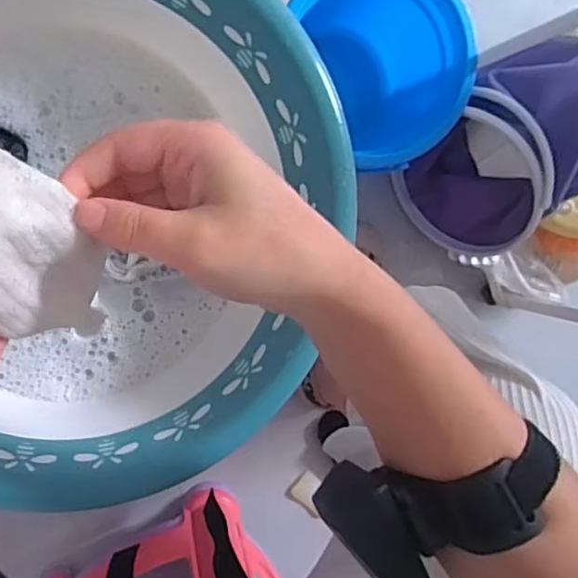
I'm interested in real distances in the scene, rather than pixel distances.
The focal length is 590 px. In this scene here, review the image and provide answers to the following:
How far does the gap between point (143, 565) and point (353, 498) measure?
1.675 ft

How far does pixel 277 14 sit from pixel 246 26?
2.2 cm

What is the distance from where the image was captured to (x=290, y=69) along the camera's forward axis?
14.88 inches

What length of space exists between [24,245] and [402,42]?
605mm

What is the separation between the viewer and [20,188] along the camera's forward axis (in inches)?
8.36

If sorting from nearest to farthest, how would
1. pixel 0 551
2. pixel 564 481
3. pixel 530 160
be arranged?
pixel 564 481, pixel 530 160, pixel 0 551

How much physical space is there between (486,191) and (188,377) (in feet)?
1.532

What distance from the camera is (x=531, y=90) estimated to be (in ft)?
2.294

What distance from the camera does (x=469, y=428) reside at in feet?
0.897

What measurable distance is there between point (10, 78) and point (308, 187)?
0.231m

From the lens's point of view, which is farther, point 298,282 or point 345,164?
point 345,164

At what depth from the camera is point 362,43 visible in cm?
74.4

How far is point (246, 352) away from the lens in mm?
426

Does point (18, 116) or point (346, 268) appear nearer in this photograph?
point (346, 268)

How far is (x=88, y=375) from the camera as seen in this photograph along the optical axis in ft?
1.473

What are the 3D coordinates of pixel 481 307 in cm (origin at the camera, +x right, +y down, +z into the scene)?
(25.0, 2.6, 87.7)

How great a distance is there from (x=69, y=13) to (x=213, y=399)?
11.66 inches

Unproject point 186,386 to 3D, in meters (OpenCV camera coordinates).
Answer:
(-0.085, 0.079, 0.471)

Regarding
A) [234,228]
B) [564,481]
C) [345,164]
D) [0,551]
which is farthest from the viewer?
[0,551]

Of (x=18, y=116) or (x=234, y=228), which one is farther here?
(x=18, y=116)

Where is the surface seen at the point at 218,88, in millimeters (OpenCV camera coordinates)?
(-56, -151, 448)

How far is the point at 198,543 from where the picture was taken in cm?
69.4

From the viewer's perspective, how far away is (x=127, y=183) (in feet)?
0.864
